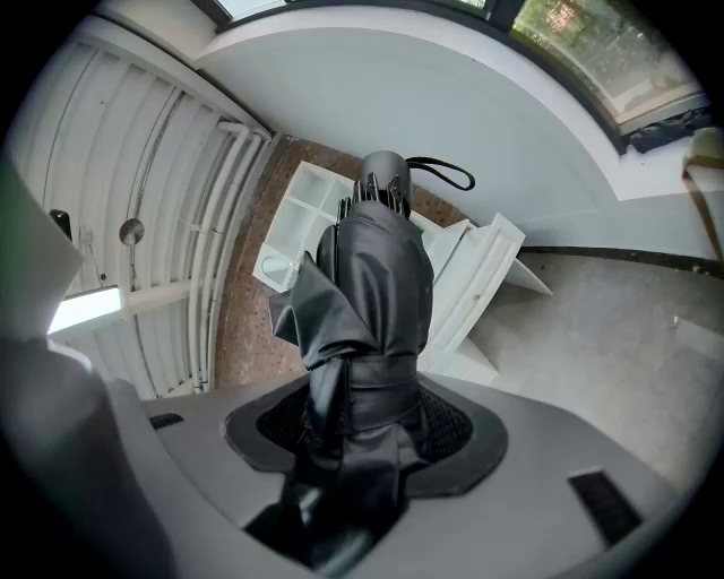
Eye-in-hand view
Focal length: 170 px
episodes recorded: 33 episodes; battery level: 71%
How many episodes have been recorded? 33 episodes
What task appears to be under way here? Holding or moving a folded umbrella
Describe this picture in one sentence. A wide-angle view from a gripper shows a folded black umbrella held upright in front of it, with white furniture, a pale wall and windows in the background.
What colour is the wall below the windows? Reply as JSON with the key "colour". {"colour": "white"}
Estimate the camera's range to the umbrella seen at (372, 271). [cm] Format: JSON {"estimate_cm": 9.4}
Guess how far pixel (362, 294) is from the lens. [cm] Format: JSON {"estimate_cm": 9.2}
